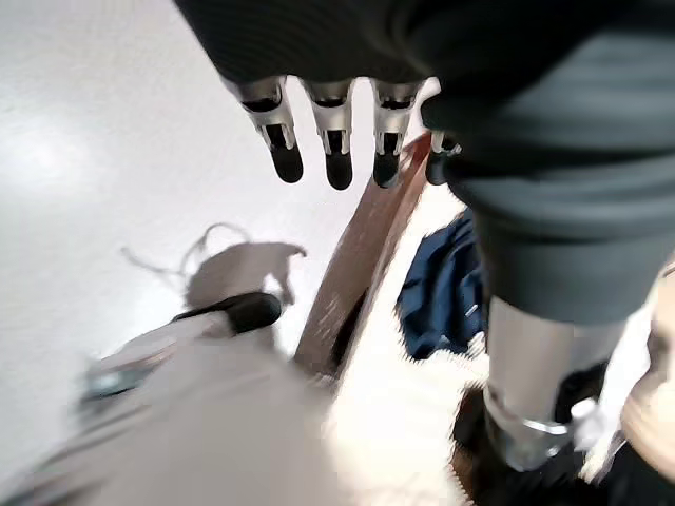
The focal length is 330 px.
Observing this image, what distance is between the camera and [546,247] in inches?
2.46

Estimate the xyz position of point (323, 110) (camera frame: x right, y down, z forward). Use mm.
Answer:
(-9, -67, 137)

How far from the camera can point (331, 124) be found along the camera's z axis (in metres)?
0.147

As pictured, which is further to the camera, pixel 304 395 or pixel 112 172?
pixel 112 172

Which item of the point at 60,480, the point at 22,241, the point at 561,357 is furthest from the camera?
the point at 22,241

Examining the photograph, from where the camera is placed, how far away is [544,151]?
5.1 cm

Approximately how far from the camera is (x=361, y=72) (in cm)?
7.5

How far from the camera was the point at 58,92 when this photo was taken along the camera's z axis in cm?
53.8

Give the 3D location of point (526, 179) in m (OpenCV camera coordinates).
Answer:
(0.031, -0.016, 0.056)

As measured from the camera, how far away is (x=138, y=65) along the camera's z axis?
1.866 ft

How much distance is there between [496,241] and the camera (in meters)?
0.070

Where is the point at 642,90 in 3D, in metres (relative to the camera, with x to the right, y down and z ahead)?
(0.040, -0.024, 0.044)

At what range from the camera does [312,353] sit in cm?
59.7

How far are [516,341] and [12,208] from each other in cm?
73.1

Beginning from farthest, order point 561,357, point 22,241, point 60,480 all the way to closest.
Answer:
point 22,241, point 561,357, point 60,480

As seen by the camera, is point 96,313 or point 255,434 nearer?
point 255,434

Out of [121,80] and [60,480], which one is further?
[121,80]

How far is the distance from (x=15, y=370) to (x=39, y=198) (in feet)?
0.917

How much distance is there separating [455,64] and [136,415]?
10.2 cm

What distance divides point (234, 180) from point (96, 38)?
314 mm

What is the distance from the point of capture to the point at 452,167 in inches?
2.64

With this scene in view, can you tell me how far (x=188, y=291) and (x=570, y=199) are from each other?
636 mm
